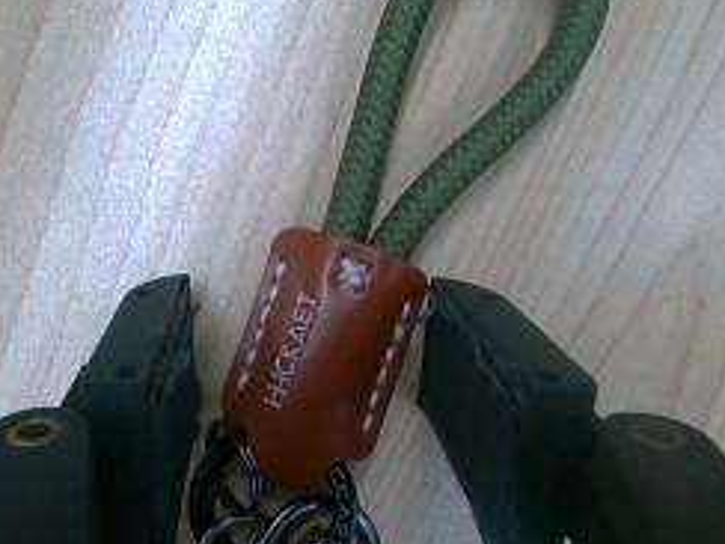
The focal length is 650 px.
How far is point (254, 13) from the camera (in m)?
0.11
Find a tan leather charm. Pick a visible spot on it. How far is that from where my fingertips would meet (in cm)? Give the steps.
Where the fingertips would meet: pixel (299, 311), depth ~ 10.8 cm
Tan leather charm: pixel (316, 367), depth ~ 9.9 cm
Forward = object depth - fingertip depth = 9.9 - 10.8 = -0.9 cm
Right of the fingertips ~ 0.2 cm
Down from the fingertips ~ 0.9 cm
Straight-line distance = sqrt(forward**2 + right**2 + down**2) = sqrt((-0.9)**2 + 0.2**2 + 0.9**2) = 1.3 cm
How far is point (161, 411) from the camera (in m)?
0.08
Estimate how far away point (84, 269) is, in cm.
11.1
